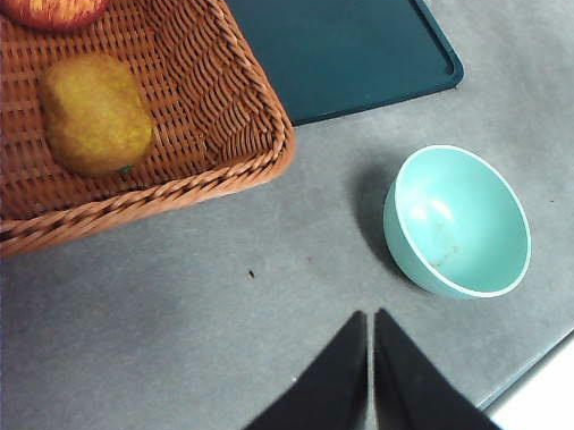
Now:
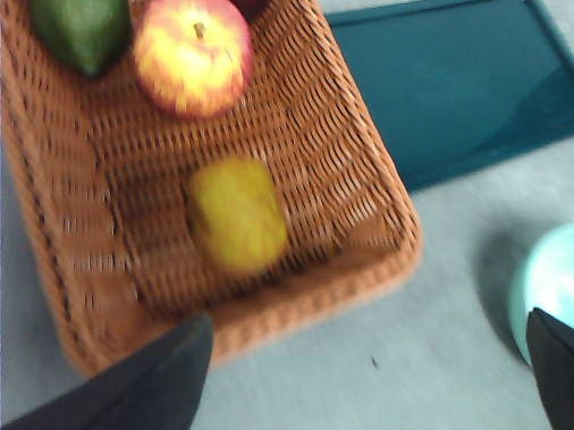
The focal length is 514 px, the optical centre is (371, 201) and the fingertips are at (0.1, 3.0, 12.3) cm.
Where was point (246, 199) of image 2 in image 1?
[107, 90]
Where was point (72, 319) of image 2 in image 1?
out of view
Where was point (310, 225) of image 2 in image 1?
[181, 142]
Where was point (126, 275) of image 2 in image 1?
out of view
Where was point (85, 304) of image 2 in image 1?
out of view
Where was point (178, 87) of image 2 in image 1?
out of view
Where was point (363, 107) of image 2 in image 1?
[234, 24]
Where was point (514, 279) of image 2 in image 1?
[387, 199]
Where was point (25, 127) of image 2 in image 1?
out of view
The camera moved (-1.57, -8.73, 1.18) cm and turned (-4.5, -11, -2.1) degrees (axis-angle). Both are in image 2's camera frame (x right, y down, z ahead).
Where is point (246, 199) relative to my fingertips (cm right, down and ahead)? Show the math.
Same point in image 1: (107, 90)
Lens distortion: small
With the camera's turn undone = (107, 90) rotated by (4.5, 11, 2.1) degrees = (223, 49)
Parallax in y = 49 - 199 = -150 px
Pixels from centre = 49 - 201 = -152 px
Depth = (focal length * move down - pixels from centre * move ahead) / parallax = (514 * (-8.73) - (-152) * 1.18) / (-150) = (-4487.22 - (-179.36)) / (-150) = -4307.86 / (-150) = 28.7 cm
Right of the camera = (x - centre x) * depth / focal length = (246 - 371) * 28.7 / 514 = -7.0 cm
Down from the camera = (y - centre y) * depth / focal length = (199 - 201) * 28.7 / 514 = -0.1 cm
From the fingertips = (right, down, depth) - fingertips = (-7.0, -0.1, 28.7) - (0.1, 3.0, 12.3) = (-7.1, -3.1, 16.4) cm
Between the fingers? no
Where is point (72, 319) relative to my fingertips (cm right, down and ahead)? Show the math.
Same point in image 1: out of view, so can't triangulate
Depth ≈ 24.0 cm
Right of the camera = (x - centre x) * depth / focal length = (72 - 371) * 24.0 / 514 = -14.0 cm
Down from the camera = (y - centre y) * depth / focal length = (319 - 201) * 24.0 / 514 = 5.5 cm
From the fingertips = (right, down, depth) - fingertips = (-14.0, 5.5, 24.0) - (0.1, 3.0, 12.3) = (-14.1, 2.5, 11.7) cm
Between the fingers? no
